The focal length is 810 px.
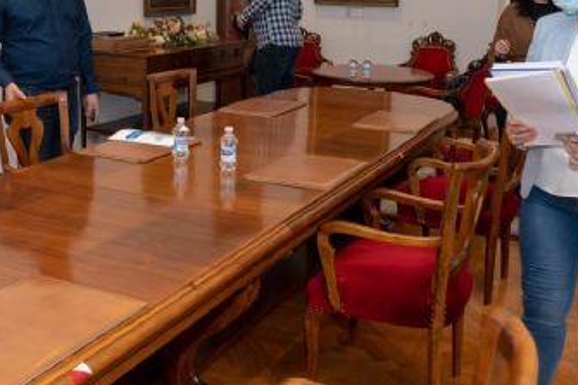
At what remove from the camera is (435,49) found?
7.22 m

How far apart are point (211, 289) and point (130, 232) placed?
385 millimetres

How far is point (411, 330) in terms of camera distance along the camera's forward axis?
3361 mm

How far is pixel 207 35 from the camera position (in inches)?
258

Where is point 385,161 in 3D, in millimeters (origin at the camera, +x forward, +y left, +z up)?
(2925, -337, 111)

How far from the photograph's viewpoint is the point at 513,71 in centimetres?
213

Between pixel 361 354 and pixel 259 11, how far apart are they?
138 inches

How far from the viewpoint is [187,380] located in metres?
2.51

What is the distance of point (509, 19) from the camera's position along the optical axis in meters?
5.30

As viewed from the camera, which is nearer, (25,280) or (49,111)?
(25,280)

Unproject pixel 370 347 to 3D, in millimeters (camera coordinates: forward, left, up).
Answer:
(3198, -307, -598)

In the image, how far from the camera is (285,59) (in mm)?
6154

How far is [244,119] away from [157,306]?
206 cm

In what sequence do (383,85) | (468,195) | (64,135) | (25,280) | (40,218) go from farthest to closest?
(383,85) > (64,135) > (468,195) > (40,218) > (25,280)

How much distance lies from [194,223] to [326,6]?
604 centimetres

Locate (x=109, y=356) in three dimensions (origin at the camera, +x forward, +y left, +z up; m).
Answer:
(1.39, 0.31, -0.29)

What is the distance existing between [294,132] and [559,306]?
1.35 metres

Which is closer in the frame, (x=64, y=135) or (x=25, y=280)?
(x=25, y=280)

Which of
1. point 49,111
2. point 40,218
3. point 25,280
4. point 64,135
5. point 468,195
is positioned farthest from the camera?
point 49,111

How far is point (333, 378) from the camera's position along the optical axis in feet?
9.67

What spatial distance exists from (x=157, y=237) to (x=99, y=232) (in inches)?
6.1

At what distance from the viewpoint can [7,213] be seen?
2.14m

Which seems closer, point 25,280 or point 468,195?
point 25,280
